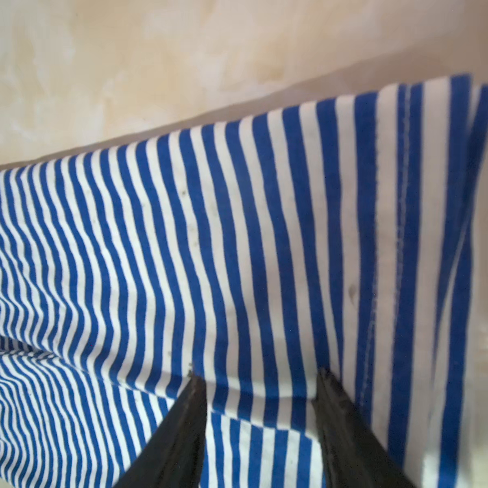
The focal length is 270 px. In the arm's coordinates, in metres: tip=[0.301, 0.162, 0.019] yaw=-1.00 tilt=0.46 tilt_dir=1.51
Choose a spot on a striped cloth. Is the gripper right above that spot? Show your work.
Striped cloth: pixel (251, 251)
Where the gripper would land: (273, 377)
Gap right in the image ≈ -0.009 m
Gap up in the image ≈ 0.045 m
Image right, in the arm's axes = (cos(yaw), sin(yaw)) = (cos(-1.00), sin(-1.00)) = (0.540, -0.841)
Image up, in the arm's axes = (-sin(yaw), cos(yaw)) = (0.841, 0.540)
Move = gap right * image right + gap up * image up = -0.009 * (0.540, -0.841) + 0.045 * (0.841, 0.540) = (0.033, 0.032) m
Goal = tip + move = (0.301, 0.162) + (0.033, 0.032) = (0.334, 0.194) m
Distance to move = sqrt(0.033^2 + 0.032^2) = 0.046 m
Lined up (within 0.02 m)? 0.046 >= 0.02, so no
